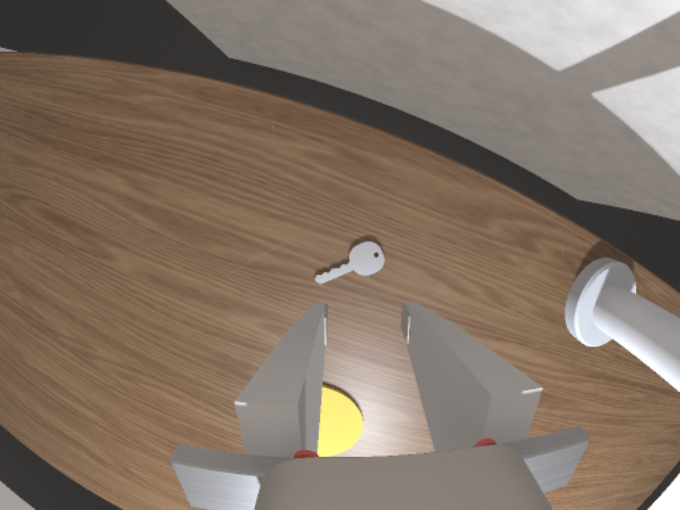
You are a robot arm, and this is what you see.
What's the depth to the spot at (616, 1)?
179 mm
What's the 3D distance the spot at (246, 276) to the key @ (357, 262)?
92 mm
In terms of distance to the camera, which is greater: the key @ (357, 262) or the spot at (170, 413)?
the spot at (170, 413)
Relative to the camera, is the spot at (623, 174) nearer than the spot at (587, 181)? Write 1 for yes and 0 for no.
1
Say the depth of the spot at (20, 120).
230 mm
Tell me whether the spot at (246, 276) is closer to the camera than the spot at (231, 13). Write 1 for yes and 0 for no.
1
